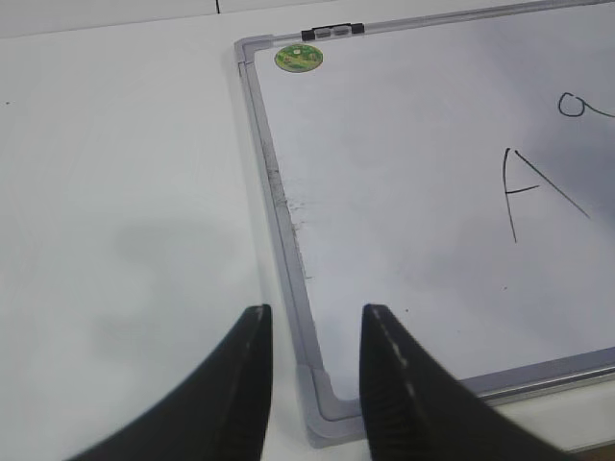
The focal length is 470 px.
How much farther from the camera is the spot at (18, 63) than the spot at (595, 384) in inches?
9.3in
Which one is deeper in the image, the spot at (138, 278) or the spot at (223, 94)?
The spot at (223, 94)
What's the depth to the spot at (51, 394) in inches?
12.3in
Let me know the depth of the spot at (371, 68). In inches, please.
20.7in
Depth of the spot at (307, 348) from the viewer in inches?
12.7in
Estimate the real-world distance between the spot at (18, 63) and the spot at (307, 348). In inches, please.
18.9in
